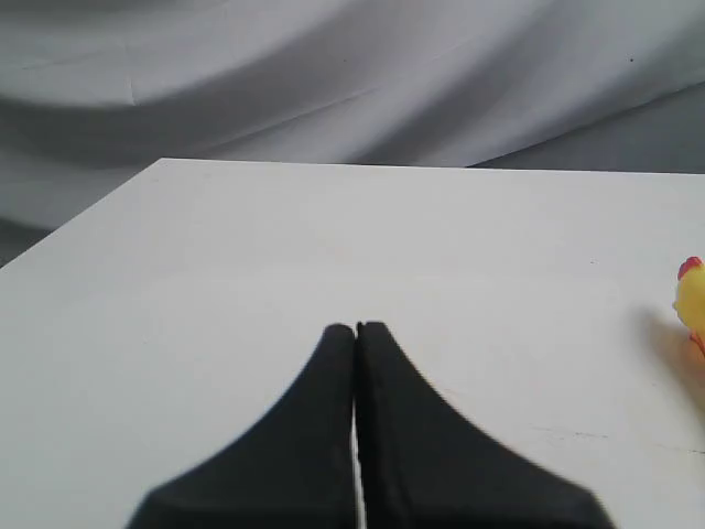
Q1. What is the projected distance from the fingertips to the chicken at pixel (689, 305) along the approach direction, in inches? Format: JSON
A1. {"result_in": 9.0}

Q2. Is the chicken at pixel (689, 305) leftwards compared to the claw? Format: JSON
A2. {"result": false}

